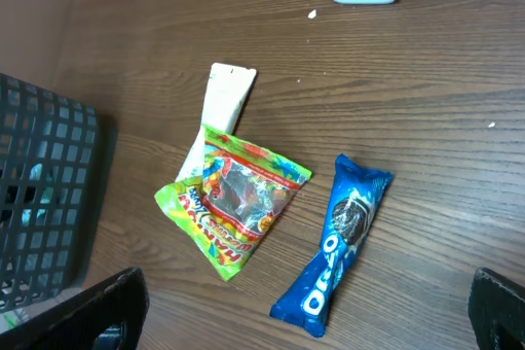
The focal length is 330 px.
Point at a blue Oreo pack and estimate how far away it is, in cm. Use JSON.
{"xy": [301, 308], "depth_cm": 32.9}
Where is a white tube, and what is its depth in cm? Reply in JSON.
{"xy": [230, 77], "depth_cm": 47.1}
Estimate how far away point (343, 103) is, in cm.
39.0
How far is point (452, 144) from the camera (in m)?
0.32
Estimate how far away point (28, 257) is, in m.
0.53
